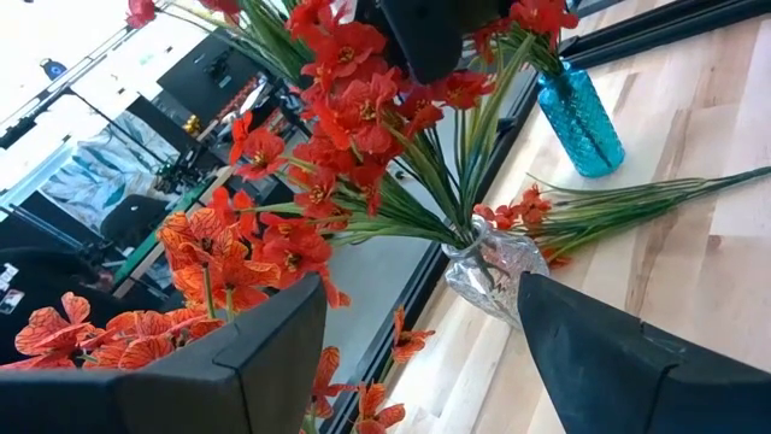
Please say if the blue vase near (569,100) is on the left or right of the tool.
right

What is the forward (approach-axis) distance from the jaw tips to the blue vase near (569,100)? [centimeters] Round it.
32 cm

